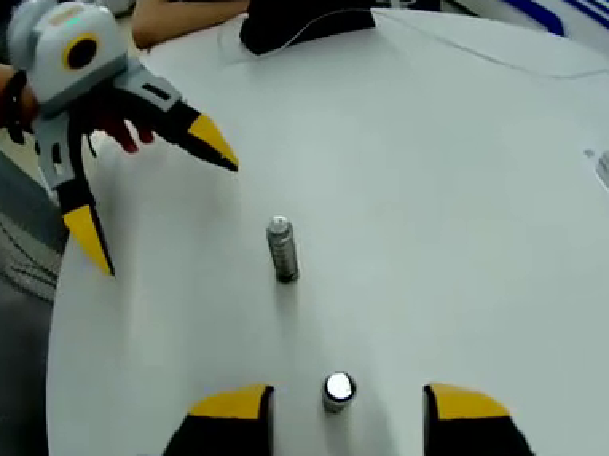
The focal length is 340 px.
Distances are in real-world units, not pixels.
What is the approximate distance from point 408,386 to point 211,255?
164 mm

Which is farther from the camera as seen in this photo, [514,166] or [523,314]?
[514,166]

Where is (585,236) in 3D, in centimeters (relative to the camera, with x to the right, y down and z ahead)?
(26.2, 0.8, 23.4)

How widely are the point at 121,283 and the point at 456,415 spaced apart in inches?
9.60

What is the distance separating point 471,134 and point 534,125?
0.366 feet

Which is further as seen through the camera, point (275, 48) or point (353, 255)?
point (275, 48)

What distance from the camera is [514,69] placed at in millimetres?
426

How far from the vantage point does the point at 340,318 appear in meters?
0.21

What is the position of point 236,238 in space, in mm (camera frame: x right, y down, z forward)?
(-52, 8, 252)

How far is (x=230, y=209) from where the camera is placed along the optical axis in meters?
0.27

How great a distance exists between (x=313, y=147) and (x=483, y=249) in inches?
6.96

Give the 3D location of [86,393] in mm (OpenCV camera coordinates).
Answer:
(-160, 114, 182)

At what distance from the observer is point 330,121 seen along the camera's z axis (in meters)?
0.33

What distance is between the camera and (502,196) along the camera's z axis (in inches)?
10.45

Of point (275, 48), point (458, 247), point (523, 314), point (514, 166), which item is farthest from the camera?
point (275, 48)

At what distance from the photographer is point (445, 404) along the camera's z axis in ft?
0.25

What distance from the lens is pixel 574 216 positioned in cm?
25.0

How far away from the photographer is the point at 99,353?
0.20 m

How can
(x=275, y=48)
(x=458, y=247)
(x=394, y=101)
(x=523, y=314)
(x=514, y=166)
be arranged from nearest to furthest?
(x=523, y=314) → (x=458, y=247) → (x=514, y=166) → (x=394, y=101) → (x=275, y=48)

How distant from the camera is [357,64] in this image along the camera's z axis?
0.41 m

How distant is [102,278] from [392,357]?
0.23 m

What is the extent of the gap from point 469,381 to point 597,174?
31.0 cm

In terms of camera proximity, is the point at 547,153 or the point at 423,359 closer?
the point at 423,359
